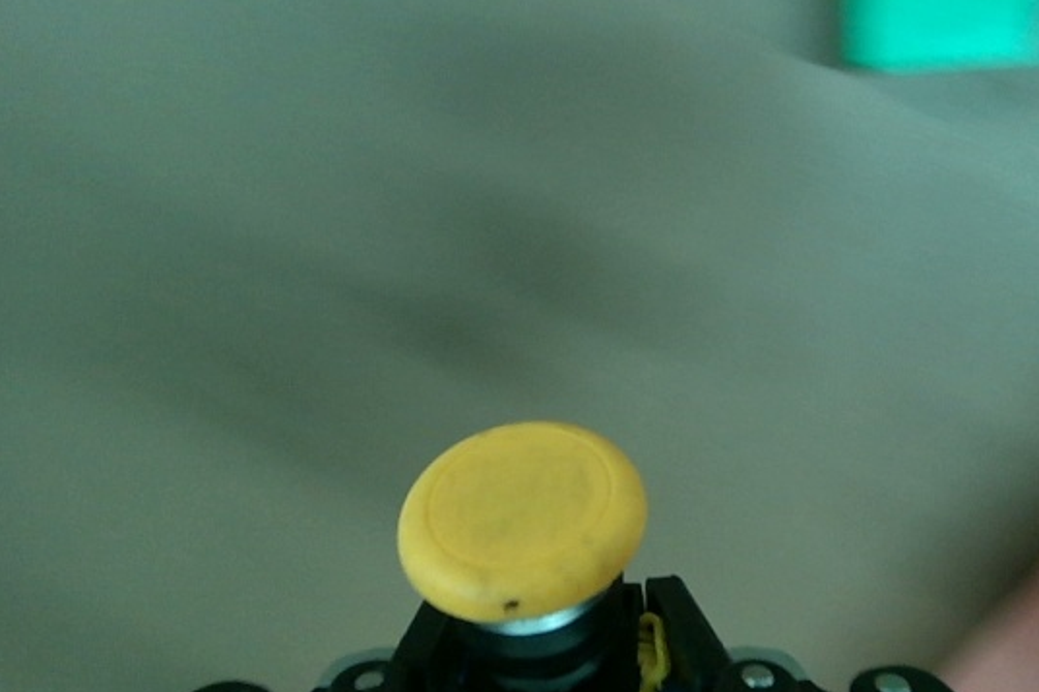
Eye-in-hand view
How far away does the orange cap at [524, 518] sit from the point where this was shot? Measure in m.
0.128
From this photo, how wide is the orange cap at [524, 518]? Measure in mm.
43
